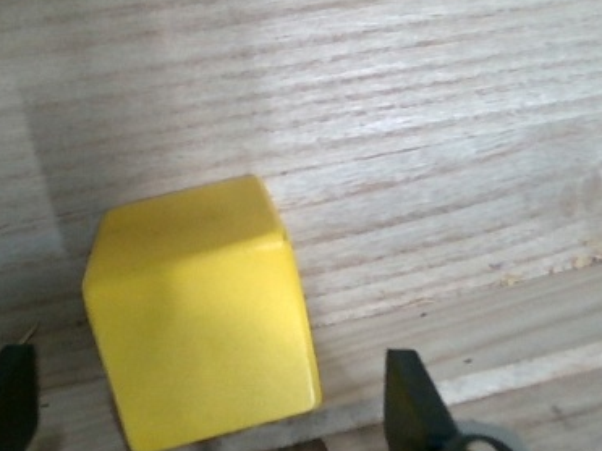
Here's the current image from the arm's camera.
1. Relative to the gripper's current aim, how far over and up or down is the yellow block at (191,286)?
Shift 0.004 metres to the left and 0.029 metres up.
